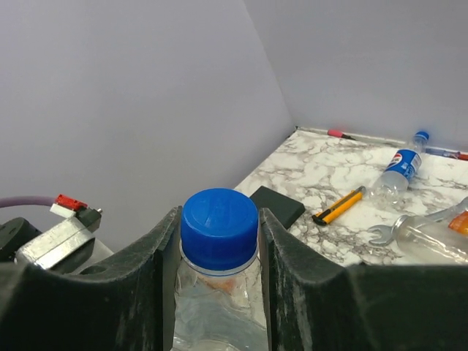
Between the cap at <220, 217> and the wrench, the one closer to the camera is the cap.
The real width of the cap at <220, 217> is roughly 3 cm.
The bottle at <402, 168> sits 61 cm from the camera.
